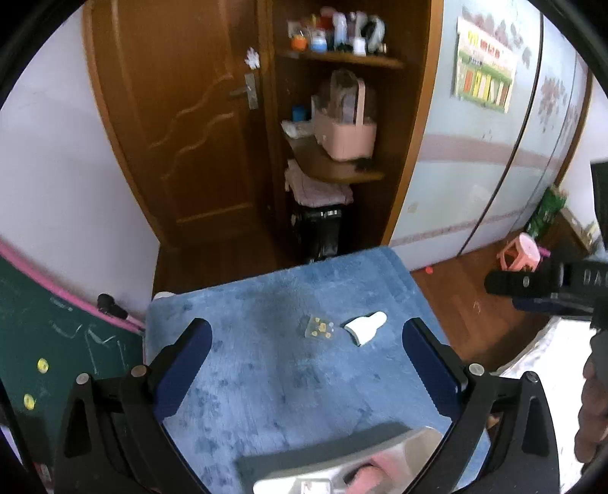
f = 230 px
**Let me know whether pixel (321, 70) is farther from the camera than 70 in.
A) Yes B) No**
B

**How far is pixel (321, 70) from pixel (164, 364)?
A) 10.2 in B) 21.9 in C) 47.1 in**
C

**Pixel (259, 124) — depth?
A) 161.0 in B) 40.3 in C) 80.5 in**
B

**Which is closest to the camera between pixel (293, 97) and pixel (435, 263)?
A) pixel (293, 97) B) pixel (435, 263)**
A

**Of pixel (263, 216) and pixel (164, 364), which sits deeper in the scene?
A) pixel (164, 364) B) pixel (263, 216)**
B

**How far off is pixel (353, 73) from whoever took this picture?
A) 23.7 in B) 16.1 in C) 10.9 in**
A

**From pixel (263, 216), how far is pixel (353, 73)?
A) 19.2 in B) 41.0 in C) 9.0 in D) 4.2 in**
B

